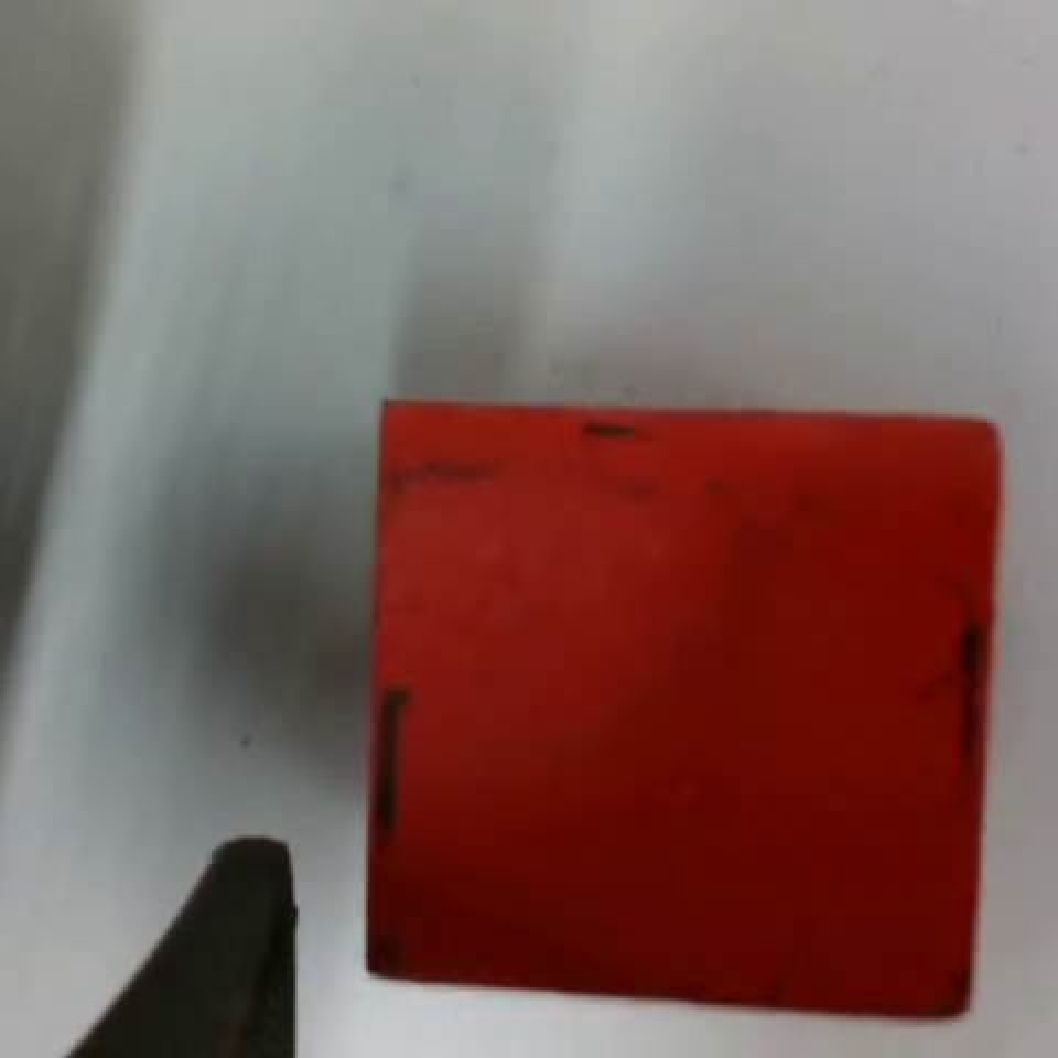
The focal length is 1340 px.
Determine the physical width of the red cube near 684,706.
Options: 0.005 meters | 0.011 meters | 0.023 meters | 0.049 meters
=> 0.049 meters
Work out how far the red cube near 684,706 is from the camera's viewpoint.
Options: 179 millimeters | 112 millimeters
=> 112 millimeters
